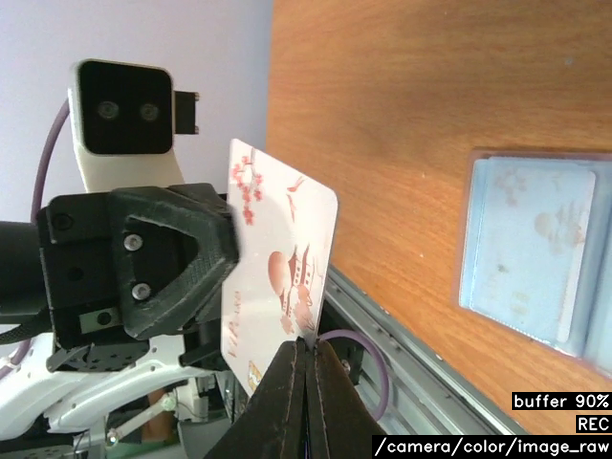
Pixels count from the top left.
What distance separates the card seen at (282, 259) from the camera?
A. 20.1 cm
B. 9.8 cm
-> B. 9.8 cm
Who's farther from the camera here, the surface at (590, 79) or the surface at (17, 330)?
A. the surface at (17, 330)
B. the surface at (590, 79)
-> A. the surface at (17, 330)
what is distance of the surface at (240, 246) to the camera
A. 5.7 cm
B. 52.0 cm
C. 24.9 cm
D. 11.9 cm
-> D. 11.9 cm
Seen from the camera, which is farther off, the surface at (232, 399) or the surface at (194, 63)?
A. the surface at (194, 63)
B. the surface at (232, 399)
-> B. the surface at (232, 399)
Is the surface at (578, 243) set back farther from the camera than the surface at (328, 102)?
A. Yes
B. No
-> B. No
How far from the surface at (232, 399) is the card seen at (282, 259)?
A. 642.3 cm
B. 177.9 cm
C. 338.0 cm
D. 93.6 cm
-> D. 93.6 cm
